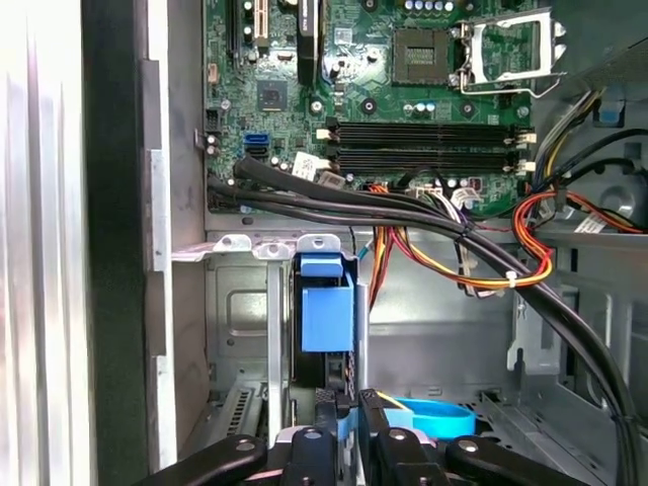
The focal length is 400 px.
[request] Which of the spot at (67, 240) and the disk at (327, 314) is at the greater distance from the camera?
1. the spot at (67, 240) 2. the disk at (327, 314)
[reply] 1
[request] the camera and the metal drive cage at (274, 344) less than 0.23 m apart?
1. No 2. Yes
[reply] 2
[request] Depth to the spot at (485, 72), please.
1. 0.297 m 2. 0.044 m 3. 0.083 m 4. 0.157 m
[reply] 1
